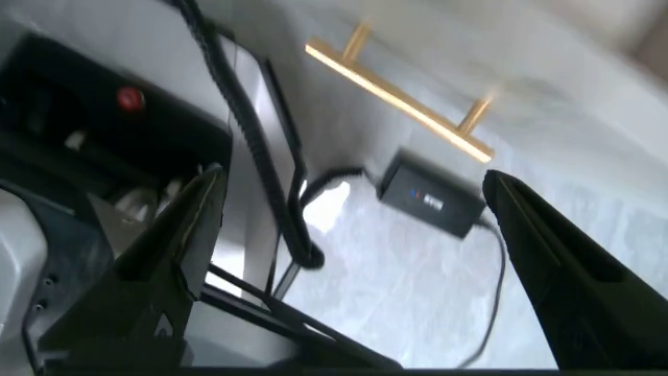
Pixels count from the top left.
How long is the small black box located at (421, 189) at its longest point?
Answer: About 223 millimeters.
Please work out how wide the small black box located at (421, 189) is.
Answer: 111 millimeters
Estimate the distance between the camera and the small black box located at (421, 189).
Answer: The small black box located at (421, 189) sits about 693 millimeters away.
